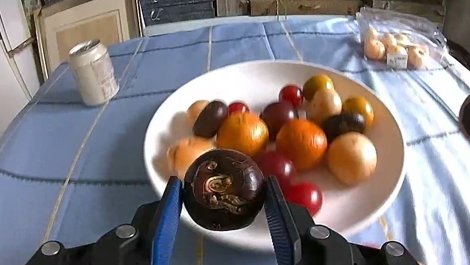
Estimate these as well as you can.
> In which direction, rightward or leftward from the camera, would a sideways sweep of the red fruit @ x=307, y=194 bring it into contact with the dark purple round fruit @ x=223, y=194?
Leftward.
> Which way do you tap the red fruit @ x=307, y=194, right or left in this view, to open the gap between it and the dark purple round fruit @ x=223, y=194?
Right.
